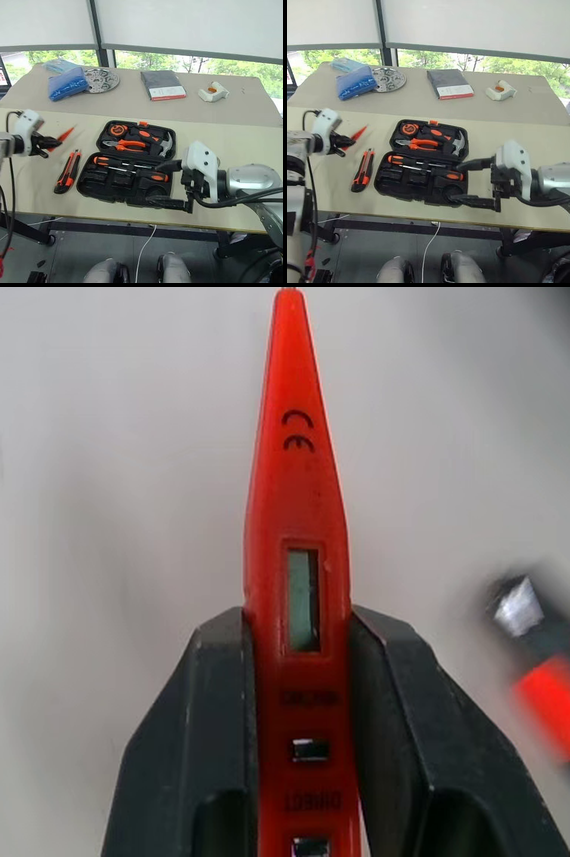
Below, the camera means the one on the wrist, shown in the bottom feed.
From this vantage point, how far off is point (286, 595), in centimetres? 8.6 cm
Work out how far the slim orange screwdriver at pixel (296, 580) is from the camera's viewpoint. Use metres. 0.087 m
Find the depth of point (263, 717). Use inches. 3.2 in
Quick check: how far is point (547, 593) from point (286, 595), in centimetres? 5.7 cm
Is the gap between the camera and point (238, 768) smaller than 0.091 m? Yes
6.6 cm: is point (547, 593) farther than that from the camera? Yes
